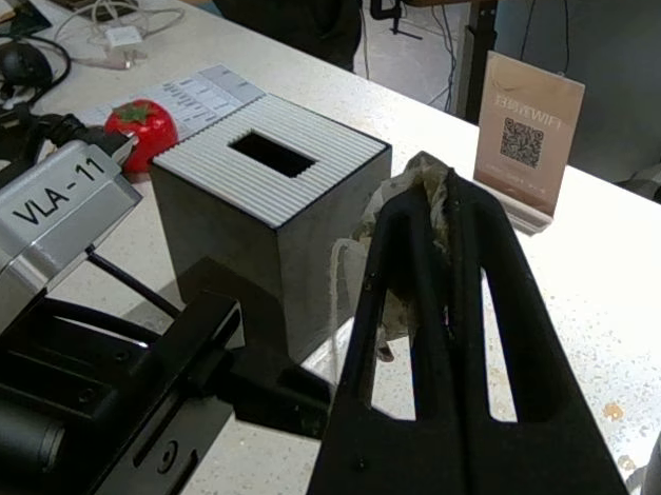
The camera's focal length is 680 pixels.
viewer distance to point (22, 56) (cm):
95.5
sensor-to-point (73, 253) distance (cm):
19.3
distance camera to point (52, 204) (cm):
19.1
